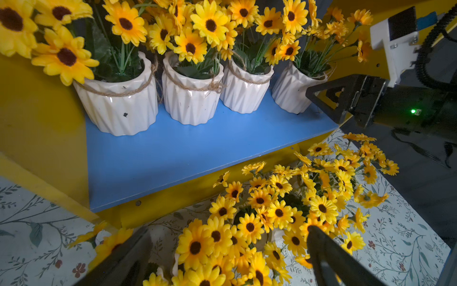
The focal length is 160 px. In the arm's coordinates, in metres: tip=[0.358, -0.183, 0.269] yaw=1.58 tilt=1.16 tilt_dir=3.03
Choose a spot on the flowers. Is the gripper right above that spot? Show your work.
Flowers: pixel (210, 23)
Where the gripper would land: (206, 252)
Gap right in the image ≈ -0.030 m (measured in the arm's xy plane; from this camera angle, the point appears right of the landing spot)
Gap up in the image ≈ 0.174 m
Image right, in the arm's axes = (cos(yaw), sin(yaw)) = (cos(1.58), sin(1.58)) = (-0.009, 1.000)
Image up, in the arm's axes = (-sin(yaw), cos(yaw)) = (-1.000, -0.009)
Move = gap right * image right + gap up * image up = -0.030 * (-0.009, 1.000) + 0.174 * (-1.000, -0.009) = (-0.174, -0.032) m
New position = tip + move = (0.358, -0.183) + (-0.174, -0.032) = (0.184, -0.215) m
Length of the move = sqrt((-0.174)^2 + (-0.032)^2) = 0.177 m
Lined up (within 0.02 m)? 0.177 >= 0.02, so no
